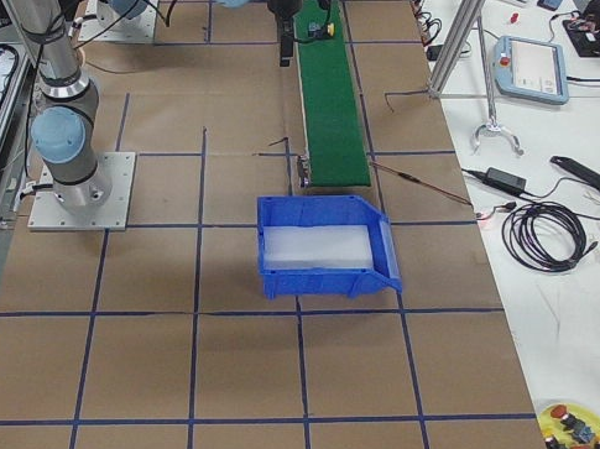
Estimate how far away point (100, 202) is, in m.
1.198
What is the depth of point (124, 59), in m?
1.494
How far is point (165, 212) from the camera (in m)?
1.208
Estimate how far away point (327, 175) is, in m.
1.171
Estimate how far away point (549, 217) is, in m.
1.266
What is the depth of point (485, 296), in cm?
107.6
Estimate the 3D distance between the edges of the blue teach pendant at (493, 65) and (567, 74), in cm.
24.3
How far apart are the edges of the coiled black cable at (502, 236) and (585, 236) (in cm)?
21.2
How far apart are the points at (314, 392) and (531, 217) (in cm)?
79.8
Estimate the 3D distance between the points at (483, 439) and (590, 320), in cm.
46.1
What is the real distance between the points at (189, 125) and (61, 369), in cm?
75.9
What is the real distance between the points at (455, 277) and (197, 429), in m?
0.696
